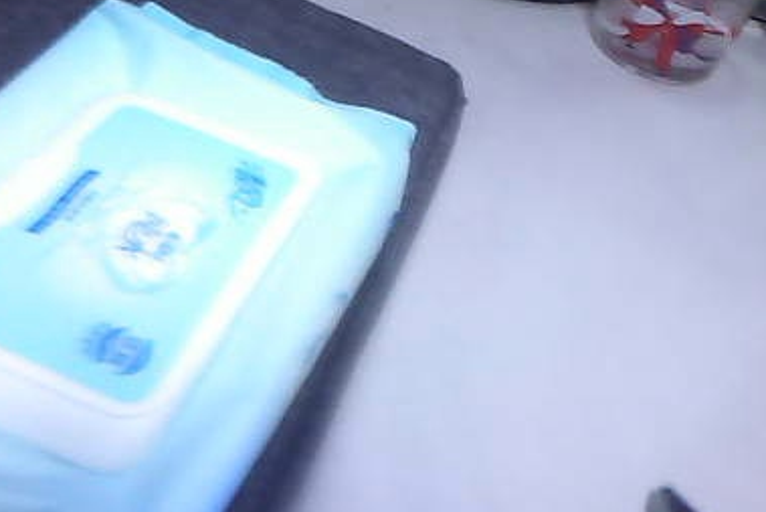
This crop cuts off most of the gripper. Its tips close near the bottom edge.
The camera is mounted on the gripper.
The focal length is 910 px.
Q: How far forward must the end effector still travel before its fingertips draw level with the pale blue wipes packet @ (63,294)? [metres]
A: 0.105 m from the fingertips.
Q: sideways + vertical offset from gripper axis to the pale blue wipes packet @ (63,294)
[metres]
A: The gripper should go 0.066 m to the left and 0.059 m down.
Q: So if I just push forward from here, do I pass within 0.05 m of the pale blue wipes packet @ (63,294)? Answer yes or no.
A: No.
